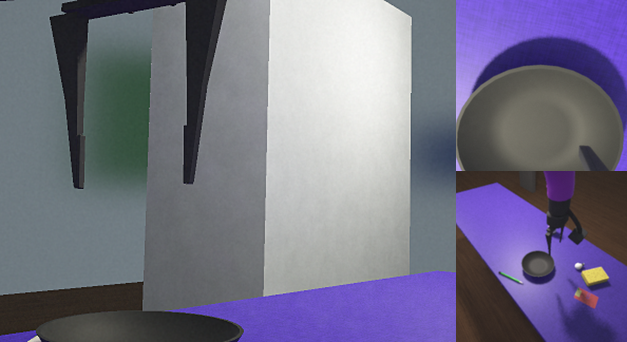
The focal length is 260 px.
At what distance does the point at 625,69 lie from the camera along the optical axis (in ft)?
0.819

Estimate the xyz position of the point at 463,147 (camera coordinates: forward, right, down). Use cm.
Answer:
(23.6, -7.2, 5.7)

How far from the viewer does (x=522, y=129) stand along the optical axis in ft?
0.846

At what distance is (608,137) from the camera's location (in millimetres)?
248

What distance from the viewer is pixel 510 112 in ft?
0.823

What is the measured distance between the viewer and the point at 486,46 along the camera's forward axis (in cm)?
23.3

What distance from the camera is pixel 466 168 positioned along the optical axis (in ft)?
0.786

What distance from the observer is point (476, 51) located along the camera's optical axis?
0.766 feet

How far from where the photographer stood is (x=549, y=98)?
249 mm

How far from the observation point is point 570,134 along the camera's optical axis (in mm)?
263
